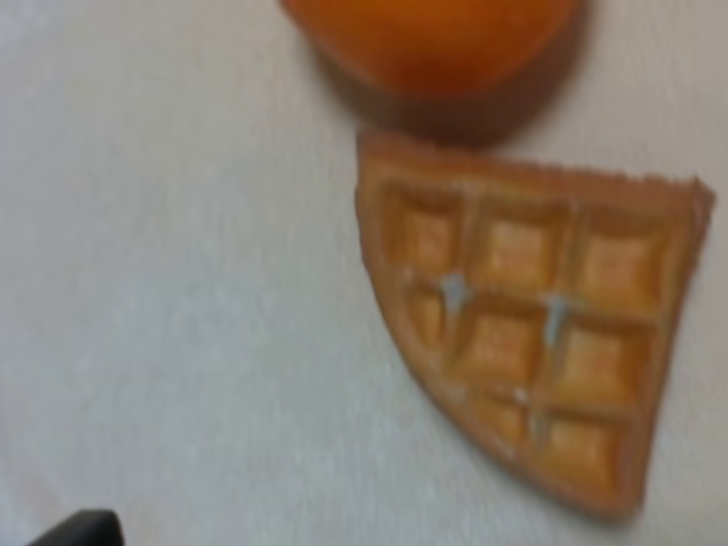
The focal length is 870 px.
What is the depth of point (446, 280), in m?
0.192
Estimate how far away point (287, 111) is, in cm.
22.5
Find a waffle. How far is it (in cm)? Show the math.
Pixel: (537, 349)
Opposite edges: (379, 305), (670, 353)
Size in pixels = √((670 − 379)² + (353 − 305)²) = 295 px
Real size ≈ 6.6 cm
Depth = focal length × real size / size in pixels = 870 × 6.6 / 295 = 19.5 cm
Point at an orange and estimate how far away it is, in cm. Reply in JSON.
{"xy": [430, 29], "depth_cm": 16.9}
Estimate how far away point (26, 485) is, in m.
0.254
